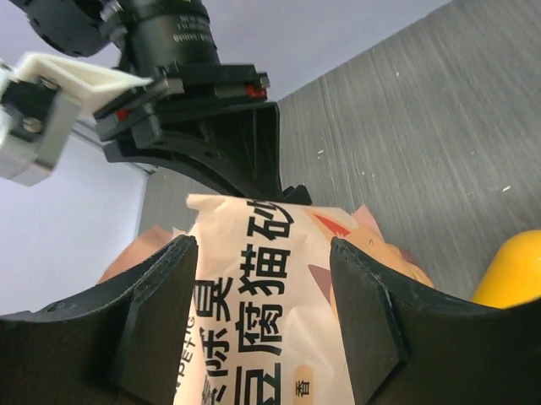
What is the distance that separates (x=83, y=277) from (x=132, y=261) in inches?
15.49

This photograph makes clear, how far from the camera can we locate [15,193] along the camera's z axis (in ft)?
1.664

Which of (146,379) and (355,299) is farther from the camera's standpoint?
(355,299)

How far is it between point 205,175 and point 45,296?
42.8 centimetres

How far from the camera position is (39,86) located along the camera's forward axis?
136mm

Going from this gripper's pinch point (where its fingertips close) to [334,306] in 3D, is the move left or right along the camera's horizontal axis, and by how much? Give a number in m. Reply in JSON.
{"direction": "right", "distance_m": 0.039}

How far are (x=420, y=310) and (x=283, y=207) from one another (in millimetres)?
131

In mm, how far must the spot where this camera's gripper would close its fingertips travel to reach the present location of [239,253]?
38

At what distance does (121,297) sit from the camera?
80 mm

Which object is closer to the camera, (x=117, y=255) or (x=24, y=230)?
(x=24, y=230)

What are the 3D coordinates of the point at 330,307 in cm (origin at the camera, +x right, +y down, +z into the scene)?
(3.4, 5.9, 18.9)

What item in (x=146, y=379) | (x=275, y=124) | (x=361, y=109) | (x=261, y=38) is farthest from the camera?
(x=261, y=38)

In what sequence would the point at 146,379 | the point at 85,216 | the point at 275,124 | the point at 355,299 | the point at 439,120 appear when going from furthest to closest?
the point at 85,216
the point at 439,120
the point at 275,124
the point at 355,299
the point at 146,379

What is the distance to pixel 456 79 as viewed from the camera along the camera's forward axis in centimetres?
35.3

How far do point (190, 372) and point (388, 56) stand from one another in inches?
16.65

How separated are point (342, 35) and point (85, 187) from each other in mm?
509

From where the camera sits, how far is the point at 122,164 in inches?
27.01

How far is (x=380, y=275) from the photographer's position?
9.7 cm

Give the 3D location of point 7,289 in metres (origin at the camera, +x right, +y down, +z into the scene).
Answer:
(-0.369, 0.120, 0.458)

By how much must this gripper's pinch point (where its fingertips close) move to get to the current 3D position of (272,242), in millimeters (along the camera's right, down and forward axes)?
(4, 3, 36)

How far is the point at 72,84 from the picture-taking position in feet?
0.479

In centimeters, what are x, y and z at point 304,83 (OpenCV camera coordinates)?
(5.1, -18.4, 50.3)

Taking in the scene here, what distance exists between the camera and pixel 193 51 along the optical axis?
185 mm

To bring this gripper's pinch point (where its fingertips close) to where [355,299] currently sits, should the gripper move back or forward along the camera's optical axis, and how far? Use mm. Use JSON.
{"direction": "back", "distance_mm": 40}

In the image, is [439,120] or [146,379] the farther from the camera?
[439,120]

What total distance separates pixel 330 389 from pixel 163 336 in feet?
0.369

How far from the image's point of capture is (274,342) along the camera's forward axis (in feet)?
0.595
